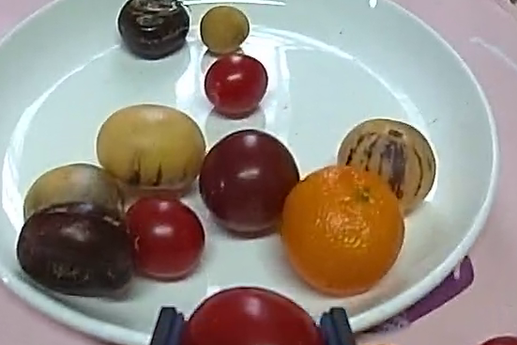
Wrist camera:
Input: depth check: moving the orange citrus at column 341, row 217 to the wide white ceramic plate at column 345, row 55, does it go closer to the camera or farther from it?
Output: farther
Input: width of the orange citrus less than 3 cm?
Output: no
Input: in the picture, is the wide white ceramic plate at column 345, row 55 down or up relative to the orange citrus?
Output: up
